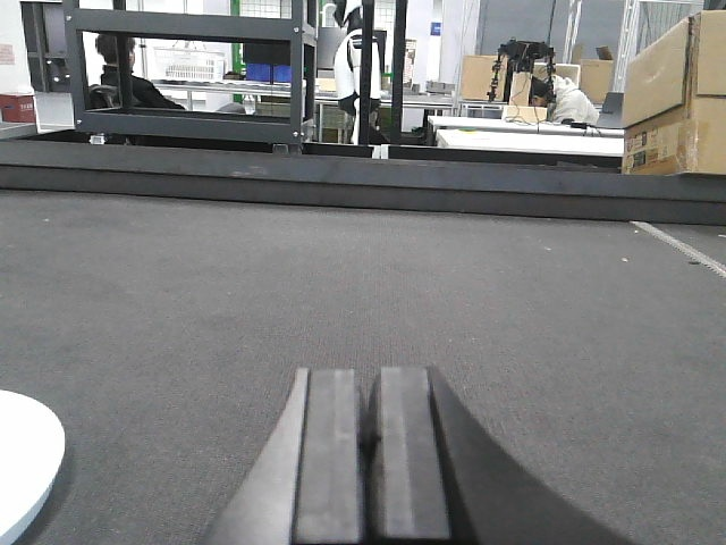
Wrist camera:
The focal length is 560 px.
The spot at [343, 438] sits 89 mm from the camera.
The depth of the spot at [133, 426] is 364 mm.
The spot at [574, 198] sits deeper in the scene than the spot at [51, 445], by 609 mm.
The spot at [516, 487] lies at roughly 77 mm from the camera.
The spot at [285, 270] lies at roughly 656 mm from the camera.
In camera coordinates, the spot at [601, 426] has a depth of 392 mm.
